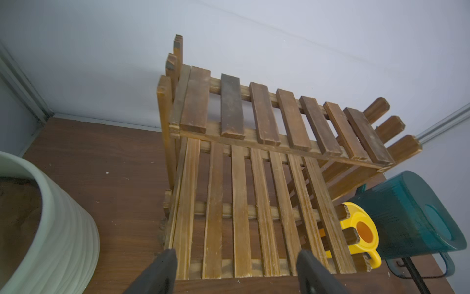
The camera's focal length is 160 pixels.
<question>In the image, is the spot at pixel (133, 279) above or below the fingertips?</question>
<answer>In the image, the spot at pixel (133, 279) is below the fingertips.</answer>
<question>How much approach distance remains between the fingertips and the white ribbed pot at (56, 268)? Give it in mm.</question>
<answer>47 millimeters in the pointing direction.</answer>
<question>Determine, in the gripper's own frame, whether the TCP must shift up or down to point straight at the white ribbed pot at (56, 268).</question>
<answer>Go down.</answer>
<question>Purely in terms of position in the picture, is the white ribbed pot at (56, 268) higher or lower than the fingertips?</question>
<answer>The white ribbed pot at (56, 268) is lower in the picture.</answer>
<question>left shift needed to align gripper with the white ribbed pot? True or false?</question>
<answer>true</answer>
